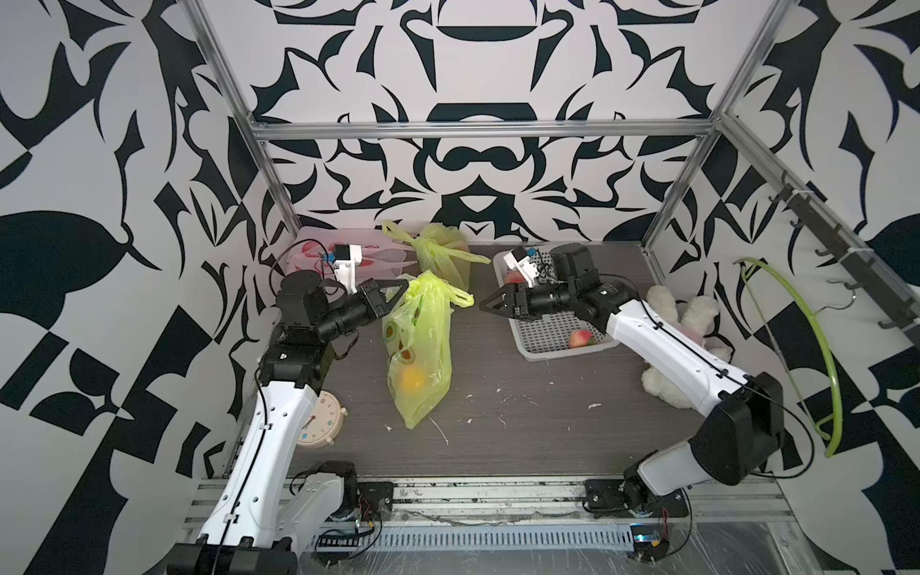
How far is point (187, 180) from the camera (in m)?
0.752
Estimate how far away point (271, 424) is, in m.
0.447
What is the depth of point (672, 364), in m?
0.488
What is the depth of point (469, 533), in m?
0.719
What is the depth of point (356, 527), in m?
0.701
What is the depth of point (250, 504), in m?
0.396
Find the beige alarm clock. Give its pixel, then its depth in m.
(326, 417), 0.840 m
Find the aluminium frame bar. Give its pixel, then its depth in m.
(532, 129), 0.943 m
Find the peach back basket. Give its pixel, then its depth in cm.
(578, 338), 93.0 cm
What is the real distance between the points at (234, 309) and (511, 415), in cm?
73.0
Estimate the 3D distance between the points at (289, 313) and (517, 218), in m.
0.854
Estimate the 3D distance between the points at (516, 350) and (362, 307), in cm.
41.6
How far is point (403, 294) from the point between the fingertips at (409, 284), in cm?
2.5
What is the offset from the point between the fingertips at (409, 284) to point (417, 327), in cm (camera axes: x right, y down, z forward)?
1.5, 8.0, 0.2
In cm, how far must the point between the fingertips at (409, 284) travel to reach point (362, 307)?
10.8
